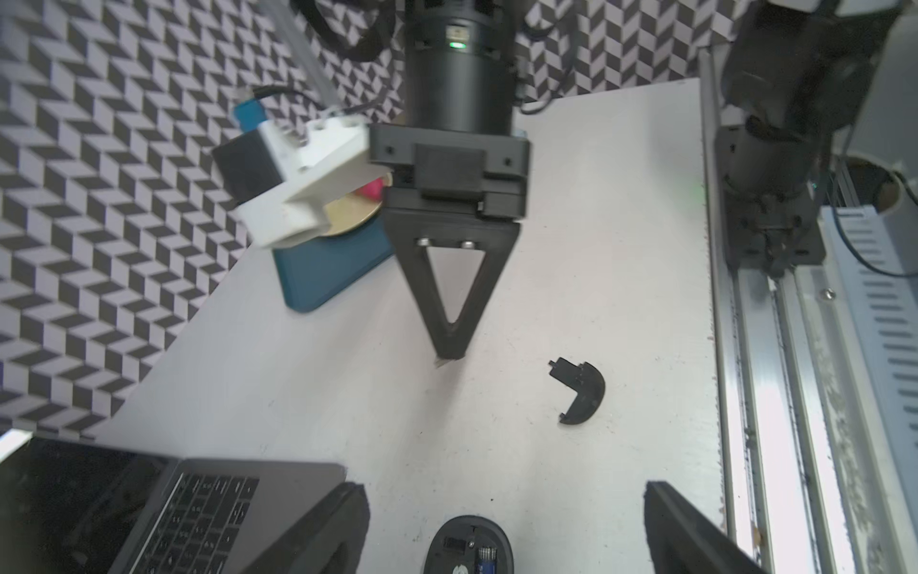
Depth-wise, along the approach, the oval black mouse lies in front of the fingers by 6.4 cm.
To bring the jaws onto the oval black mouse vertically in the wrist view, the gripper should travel 15.5 cm down.
